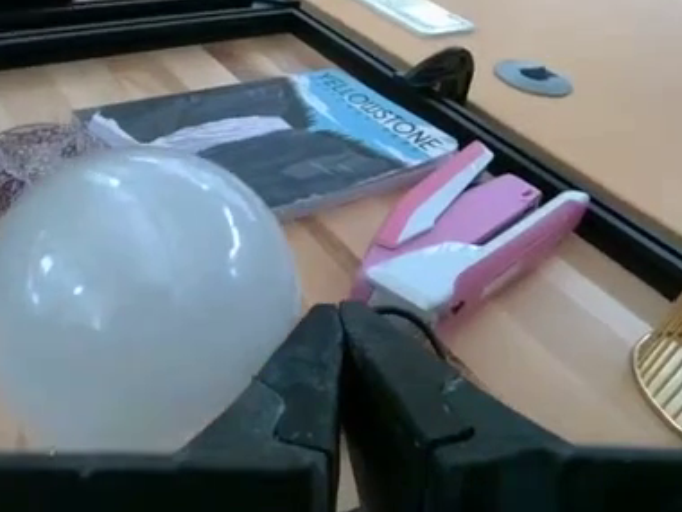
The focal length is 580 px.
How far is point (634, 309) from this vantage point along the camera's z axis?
1.054ft

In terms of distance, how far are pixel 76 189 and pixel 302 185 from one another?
9.39 inches

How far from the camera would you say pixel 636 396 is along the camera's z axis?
27.6 centimetres

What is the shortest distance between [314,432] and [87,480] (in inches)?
1.24

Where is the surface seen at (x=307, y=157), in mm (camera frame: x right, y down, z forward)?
(-22, -62, 364)

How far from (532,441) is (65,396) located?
7.5cm

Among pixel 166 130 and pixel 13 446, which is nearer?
pixel 13 446

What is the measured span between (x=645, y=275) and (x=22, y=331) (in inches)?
13.00

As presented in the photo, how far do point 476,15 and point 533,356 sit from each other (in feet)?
1.682

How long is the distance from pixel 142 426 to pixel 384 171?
280 mm

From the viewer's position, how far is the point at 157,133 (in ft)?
1.171

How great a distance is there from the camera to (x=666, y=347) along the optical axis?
282 millimetres

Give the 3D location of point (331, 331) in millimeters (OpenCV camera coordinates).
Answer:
(-2, 11, 90)

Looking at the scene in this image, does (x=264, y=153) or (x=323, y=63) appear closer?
(x=264, y=153)

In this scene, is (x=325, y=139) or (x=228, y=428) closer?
(x=228, y=428)

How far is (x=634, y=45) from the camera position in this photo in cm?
67.4

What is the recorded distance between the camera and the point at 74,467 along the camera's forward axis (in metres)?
0.033

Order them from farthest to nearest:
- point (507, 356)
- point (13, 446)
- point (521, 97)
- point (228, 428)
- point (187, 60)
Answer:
1. point (521, 97)
2. point (187, 60)
3. point (507, 356)
4. point (13, 446)
5. point (228, 428)

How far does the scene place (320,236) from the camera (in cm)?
32.2

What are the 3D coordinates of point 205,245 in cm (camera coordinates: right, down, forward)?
(-2.5, -0.2, 10.6)

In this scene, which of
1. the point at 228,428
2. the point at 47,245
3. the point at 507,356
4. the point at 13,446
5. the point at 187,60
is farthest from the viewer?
the point at 187,60

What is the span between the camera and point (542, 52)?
2.010ft

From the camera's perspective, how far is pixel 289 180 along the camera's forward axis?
34.2 cm
